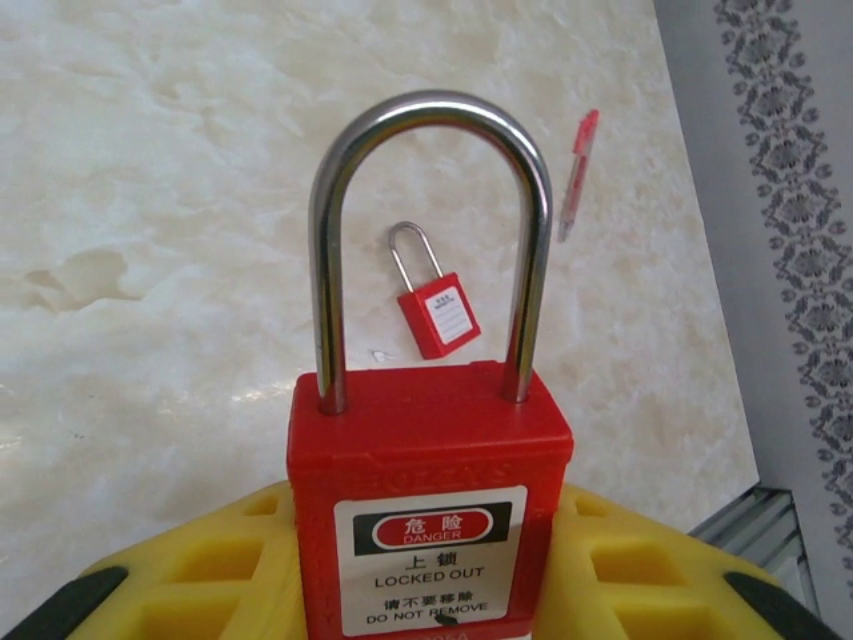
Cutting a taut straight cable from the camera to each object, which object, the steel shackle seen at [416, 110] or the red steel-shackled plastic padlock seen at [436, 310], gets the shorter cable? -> The steel shackle
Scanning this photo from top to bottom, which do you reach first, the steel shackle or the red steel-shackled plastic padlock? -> The steel shackle
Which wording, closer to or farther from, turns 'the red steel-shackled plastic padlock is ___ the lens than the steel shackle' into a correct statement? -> Farther from
